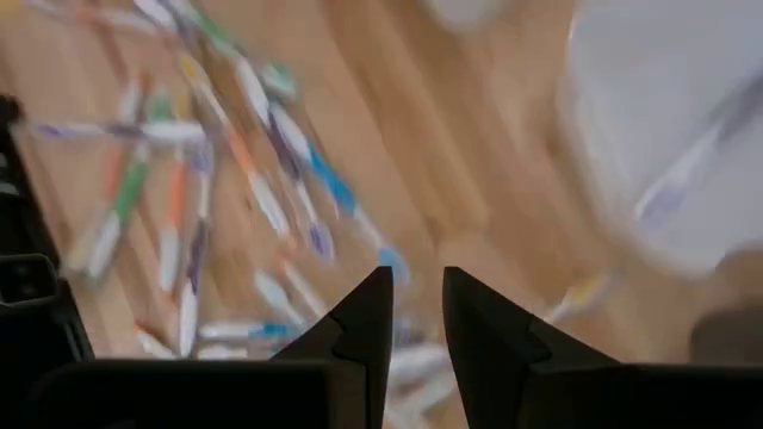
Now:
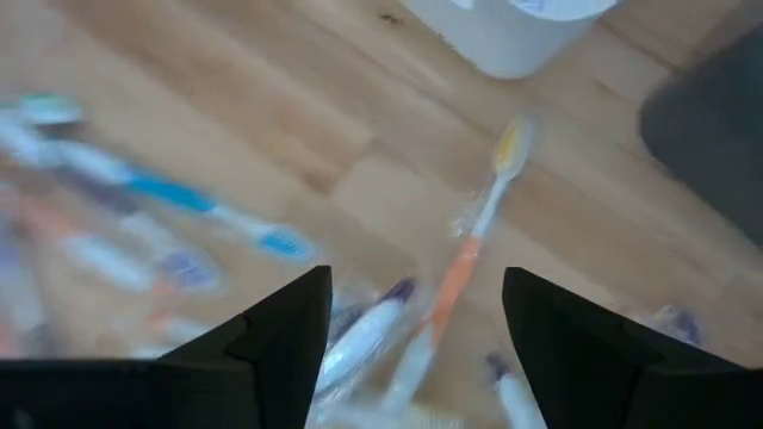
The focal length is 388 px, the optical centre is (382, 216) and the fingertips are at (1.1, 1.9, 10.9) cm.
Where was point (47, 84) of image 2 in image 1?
[285, 57]
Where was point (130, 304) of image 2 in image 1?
[267, 237]
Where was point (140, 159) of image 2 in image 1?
[316, 141]
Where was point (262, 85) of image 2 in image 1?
[433, 139]
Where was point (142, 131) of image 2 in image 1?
[331, 126]
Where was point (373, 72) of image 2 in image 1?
[518, 178]
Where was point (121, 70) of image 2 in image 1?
[338, 76]
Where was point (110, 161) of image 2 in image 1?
[298, 134]
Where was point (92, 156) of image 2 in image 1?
[289, 125]
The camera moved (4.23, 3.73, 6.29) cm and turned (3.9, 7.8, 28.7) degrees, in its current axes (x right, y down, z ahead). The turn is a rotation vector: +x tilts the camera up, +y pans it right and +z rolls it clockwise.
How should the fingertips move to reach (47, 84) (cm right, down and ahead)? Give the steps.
Match in image 1: (285, 57)
Lens distortion: small
With the camera's turn undone = (285, 57) rotated by (-3.9, -7.8, -28.7) degrees = (170, 159)
Parallax in x = 170 - 47 = 123 px
Pixels from centre = 170 - 382 = -212 px
Depth = (focal length * move right - pixels from centre * move ahead) / parallax = (388 * 4.23 - (-212) * 6.29) / 123 = (1641.24 - (-1333.48)) / 123 = 2974.72 / 123 = 24.2 cm
Right of the camera ~ -21.1 cm
Down from the camera ~ -8.3 cm
Offset = (right, down, depth) - fingertips = (-21.1, -8.3, 24.2) - (1.1, 1.9, 10.9) = (-22.2, -10.2, 13.3) cm
If I closed now, would that point be between the fingertips? no
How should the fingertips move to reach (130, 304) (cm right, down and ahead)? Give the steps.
Match in image 1: (267, 237)
Lens distortion: small
With the camera's turn undone = (267, 237) rotated by (-3.9, -7.8, -28.7) degrees = (240, 334)
Parallax in x = 240 - 130 = 110 px
Pixels from centre = 240 - 382 = -142 px
Depth = (focal length * move right - pixels from centre * move ahead) / parallax = (388 * 4.23 - (-142) * 6.29) / 110 = (1641.24 - (-893.18)) / 110 = 2534.42 / 110 = 23.0 cm
Right of the camera ~ -15.1 cm
Down from the camera ~ 5.3 cm
Offset = (right, down, depth) - fingertips = (-15.1, 5.3, 23.0) - (1.1, 1.9, 10.9) = (-16.2, 3.4, 12.1) cm
If I closed now, would that point be between the fingertips? no
